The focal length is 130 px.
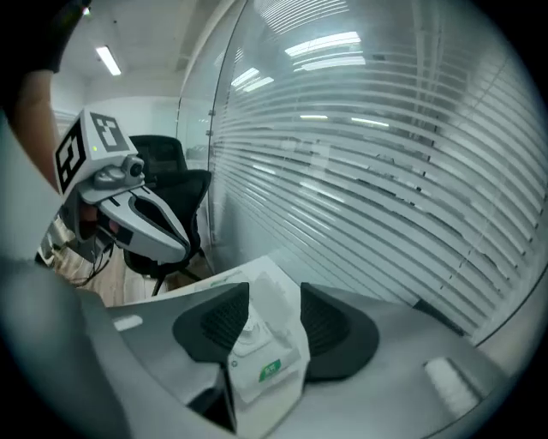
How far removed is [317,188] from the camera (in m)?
0.25

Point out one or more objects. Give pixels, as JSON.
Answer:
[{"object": "pack", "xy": [262, 348]}]

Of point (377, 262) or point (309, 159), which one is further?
point (309, 159)

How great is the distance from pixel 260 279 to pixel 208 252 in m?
1.07

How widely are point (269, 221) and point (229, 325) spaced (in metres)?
0.32

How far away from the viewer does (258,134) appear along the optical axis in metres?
0.35

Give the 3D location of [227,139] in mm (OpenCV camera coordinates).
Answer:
(-206, -345, 496)

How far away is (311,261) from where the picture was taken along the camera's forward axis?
29.2 cm

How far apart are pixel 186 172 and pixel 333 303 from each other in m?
0.54

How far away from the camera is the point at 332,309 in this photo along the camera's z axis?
0.06 metres

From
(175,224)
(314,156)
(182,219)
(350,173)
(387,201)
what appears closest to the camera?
(175,224)

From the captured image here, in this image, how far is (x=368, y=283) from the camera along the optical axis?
19.8cm

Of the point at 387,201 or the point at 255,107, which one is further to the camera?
the point at 255,107

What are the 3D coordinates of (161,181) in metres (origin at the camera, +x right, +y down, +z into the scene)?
(-0.385, -0.127, 0.350)

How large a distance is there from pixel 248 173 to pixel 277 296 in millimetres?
376

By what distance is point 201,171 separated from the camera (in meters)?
0.46

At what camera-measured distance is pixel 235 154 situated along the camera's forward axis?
0.47 metres

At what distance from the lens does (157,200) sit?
0.14 m
